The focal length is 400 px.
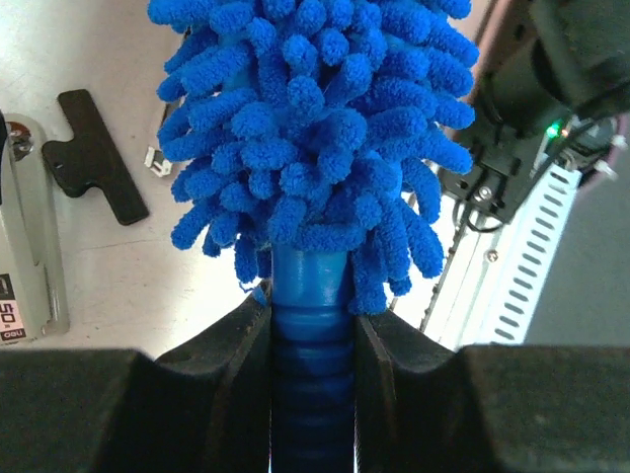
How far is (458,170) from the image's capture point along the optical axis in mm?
112

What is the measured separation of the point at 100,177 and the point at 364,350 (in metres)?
0.25

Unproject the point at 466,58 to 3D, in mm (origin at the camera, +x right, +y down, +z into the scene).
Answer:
(41, -49, 107)

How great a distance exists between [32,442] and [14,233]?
0.845 ft

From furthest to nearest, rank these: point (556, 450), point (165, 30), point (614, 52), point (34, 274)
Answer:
point (165, 30) → point (34, 274) → point (614, 52) → point (556, 450)

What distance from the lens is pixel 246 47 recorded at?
101mm

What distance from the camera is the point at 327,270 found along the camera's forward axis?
0.11m

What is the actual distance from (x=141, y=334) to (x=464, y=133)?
0.945 feet

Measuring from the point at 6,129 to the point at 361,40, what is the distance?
248mm

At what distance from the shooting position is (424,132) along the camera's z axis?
0.10 meters

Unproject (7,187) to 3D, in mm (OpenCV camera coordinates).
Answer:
(-181, -29, 233)

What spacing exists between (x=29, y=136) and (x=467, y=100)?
328 mm

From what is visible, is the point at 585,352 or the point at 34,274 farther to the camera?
the point at 34,274

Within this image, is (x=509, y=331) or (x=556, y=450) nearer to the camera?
(x=556, y=450)

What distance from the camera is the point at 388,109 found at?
0.322 ft

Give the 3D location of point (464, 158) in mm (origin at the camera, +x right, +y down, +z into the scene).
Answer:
(42, -22, 110)

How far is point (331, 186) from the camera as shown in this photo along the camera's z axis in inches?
4.03

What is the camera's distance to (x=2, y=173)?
0.23 meters

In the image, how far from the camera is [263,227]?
0.362 ft

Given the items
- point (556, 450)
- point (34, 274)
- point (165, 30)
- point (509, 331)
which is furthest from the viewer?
point (509, 331)

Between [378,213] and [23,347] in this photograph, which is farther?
[23,347]

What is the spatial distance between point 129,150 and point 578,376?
305 millimetres

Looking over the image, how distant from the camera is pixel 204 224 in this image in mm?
114
